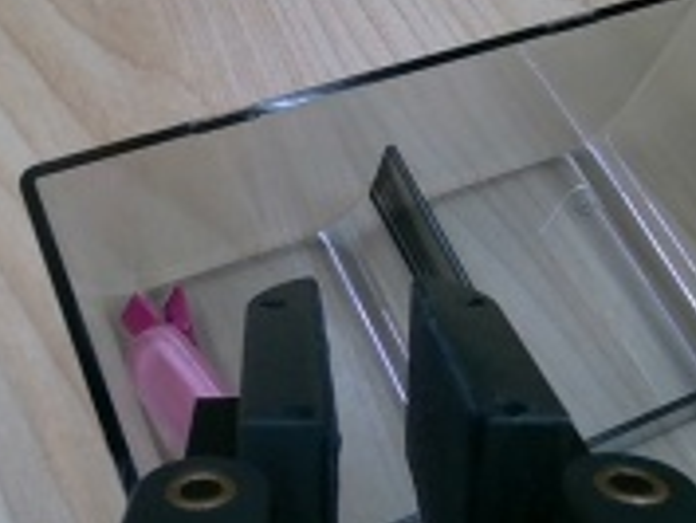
Prompt: Locate the box and estimate the distance from the camera (m). Don't guess: give 'n/a' if it isn't shown.
Response: x=344, y=92, 0.131 metres

Prompt: i need the depth for the thin dark strip @ x=414, y=226
(in m)
Don't guess: give 'n/a' if it isn't shown.
Response: 0.157

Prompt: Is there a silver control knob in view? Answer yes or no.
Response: no

